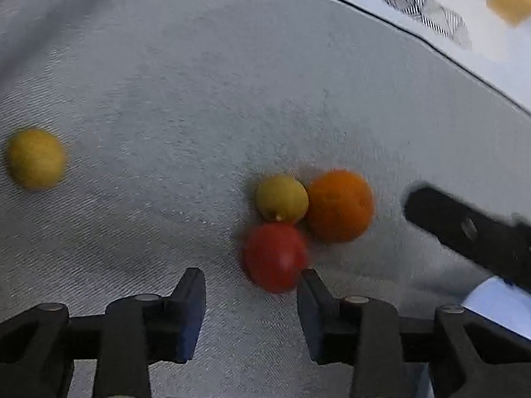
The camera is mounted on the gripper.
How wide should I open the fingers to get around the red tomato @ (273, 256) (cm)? 3.1 cm
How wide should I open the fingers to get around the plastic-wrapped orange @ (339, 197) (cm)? 3.5 cm
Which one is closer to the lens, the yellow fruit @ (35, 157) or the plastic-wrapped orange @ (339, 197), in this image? That would be the yellow fruit.
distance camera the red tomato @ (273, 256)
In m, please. The camera is 0.204 m from the red tomato @ (273, 256).
